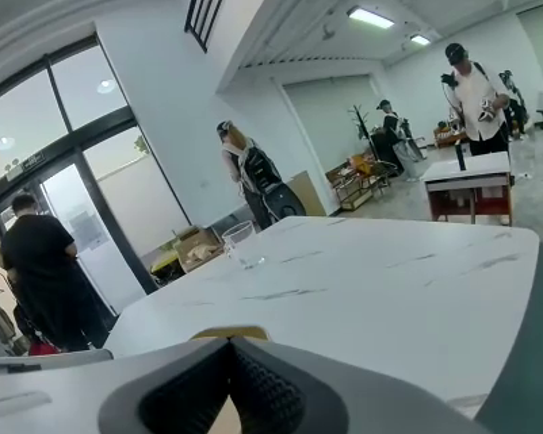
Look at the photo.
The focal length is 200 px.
Could you tell me how far apart the surface at (355, 91) and the surface at (136, 173) really are, in metres?
approx. 4.94 m

Could you tell me how far apart the surface at (370, 326) and the surface at (241, 107) really are, in metres?
approx. 3.44 m

Could you tell me how far apart the surface at (46, 176) and the surface at (184, 217) really are, in metres?
approx. 2.20 m

Am I right that the surface at (46, 176) is closer to the camera than the surface at (355, 91), or not? True or false?
true

So how far away from us is the surface at (184, 217) in this picture, in metres?
approx. 2.79 m

